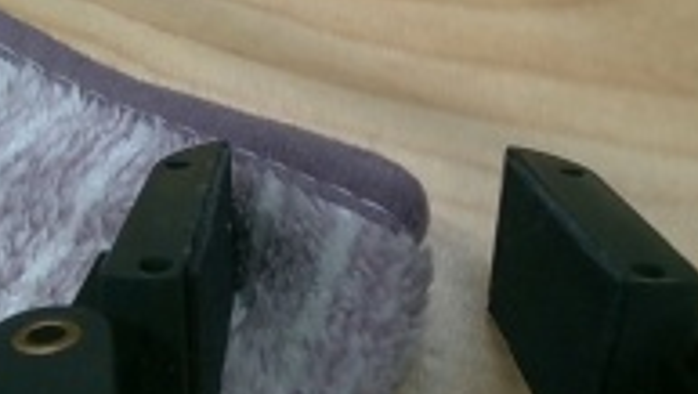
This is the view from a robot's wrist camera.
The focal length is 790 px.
Are the camera and the surface at (562,124) separated by more than 30 cm? Write 1 for yes and 0 for no. Answer: 0
In the actual world, the surface at (660,63) is how far from the surface at (656,48)? Answer: approx. 0.3 cm
Along the viewing direction, how far away is the surface at (59,30)? Answer: approx. 13.9 cm
How far into the scene is the surface at (323,117), counting from the camera? Answer: approx. 12.8 cm
